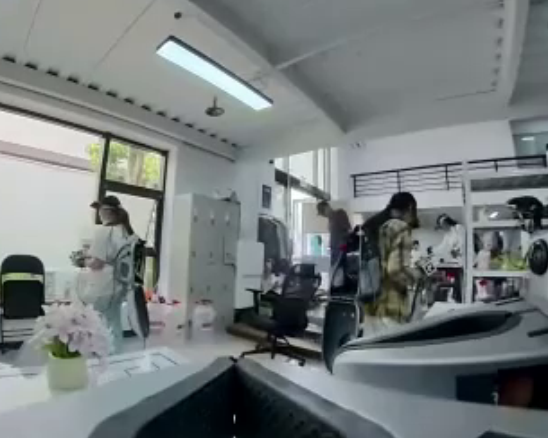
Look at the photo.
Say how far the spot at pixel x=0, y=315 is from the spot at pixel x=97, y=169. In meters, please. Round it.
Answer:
2.0
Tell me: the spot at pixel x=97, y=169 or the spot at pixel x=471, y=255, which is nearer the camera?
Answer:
spot at pixel x=471, y=255
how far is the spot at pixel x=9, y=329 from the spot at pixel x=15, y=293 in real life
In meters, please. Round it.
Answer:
0.4
